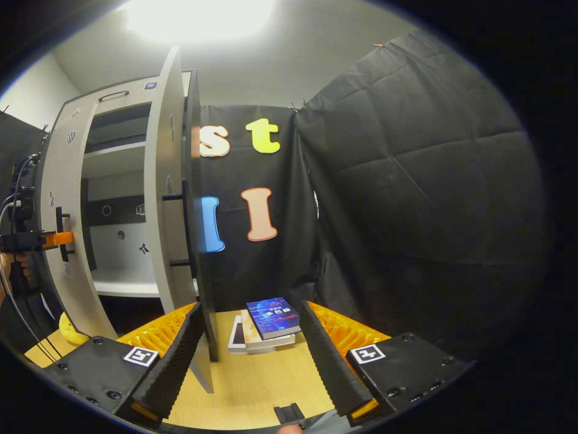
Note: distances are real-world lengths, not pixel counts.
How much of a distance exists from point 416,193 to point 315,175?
59.0cm

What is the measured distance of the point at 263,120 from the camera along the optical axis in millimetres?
1133

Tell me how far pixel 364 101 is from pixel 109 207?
119.5cm

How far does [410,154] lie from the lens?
1.919 feet

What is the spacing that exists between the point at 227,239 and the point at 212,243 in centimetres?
9.2

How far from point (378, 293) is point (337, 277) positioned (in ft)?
0.89

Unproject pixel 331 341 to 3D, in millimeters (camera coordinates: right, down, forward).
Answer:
(28, 79, 90)

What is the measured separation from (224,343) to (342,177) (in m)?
0.95

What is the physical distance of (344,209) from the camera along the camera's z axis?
36.12 inches

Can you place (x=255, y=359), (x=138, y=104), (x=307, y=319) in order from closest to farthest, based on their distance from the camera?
(x=307, y=319)
(x=138, y=104)
(x=255, y=359)

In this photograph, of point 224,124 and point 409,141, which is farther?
point 224,124

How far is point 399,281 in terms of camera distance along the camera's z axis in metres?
0.68

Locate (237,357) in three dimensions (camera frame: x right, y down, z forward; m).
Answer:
(-0.152, 0.572, 0.518)

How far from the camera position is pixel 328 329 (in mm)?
106

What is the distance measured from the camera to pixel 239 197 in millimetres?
1050

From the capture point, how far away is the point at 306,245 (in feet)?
3.56

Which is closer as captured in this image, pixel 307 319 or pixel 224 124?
pixel 307 319

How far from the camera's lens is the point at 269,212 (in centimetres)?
109.3

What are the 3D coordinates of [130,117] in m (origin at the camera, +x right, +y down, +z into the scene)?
(-0.504, -0.394, 0.418)

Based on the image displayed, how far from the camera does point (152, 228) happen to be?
0.19m

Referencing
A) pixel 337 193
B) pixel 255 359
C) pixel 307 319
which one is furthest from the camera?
pixel 337 193

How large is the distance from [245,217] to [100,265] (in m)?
0.79

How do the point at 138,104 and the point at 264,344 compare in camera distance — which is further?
the point at 264,344
